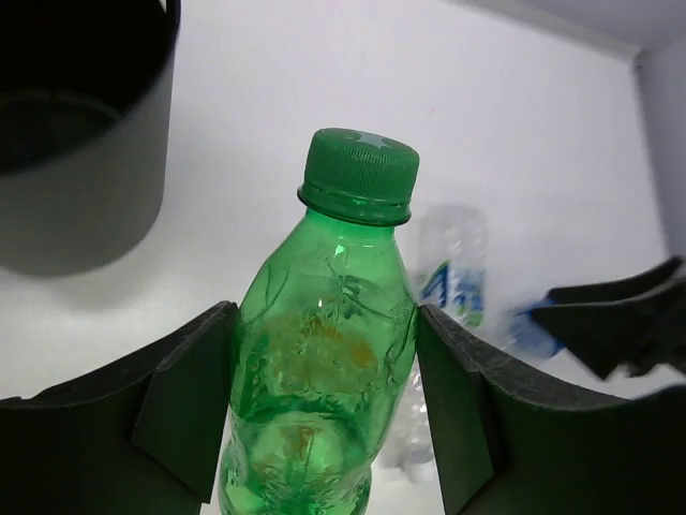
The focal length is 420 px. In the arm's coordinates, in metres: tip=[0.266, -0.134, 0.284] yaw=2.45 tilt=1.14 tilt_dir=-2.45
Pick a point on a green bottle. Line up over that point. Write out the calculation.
Green bottle: at (327, 324)
Spot straight below the gripper: (329, 309)
Error right in the image ≈ -0.012 m
Error up in the image ≈ -0.007 m
Image right, in the arm's axes = (cos(yaw), sin(yaw)) = (cos(2.45), sin(2.45)) = (-0.770, 0.638)
Image up, in the arm's axes = (-sin(yaw), cos(yaw)) = (-0.638, -0.770)
Move = error right × image right + error up × image up = -0.012 × (-0.770, 0.638) + (-0.007) × (-0.638, -0.770) = (0.014, -0.002) m
New position = tip + move = (0.266, -0.134) + (0.014, -0.002) = (0.280, -0.136) m
Length of the move = √(0.014² + (-0.002)²) = 0.014 m
Already lined up (within 0.02 m)? 0.014 < 0.02, so yes
